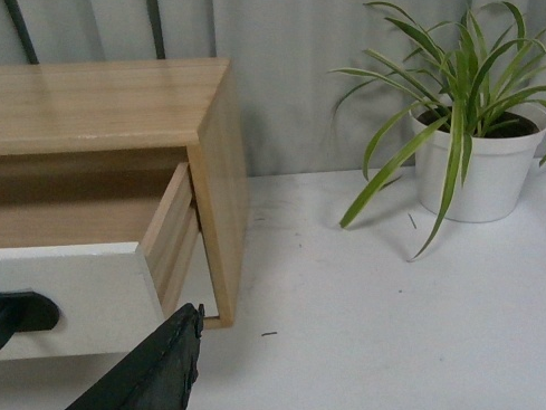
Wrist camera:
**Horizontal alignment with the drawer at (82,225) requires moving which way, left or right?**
left

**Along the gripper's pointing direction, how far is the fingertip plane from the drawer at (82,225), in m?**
0.240 meters

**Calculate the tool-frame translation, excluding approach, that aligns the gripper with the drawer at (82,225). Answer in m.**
0.217 meters left; 0.133 meters down

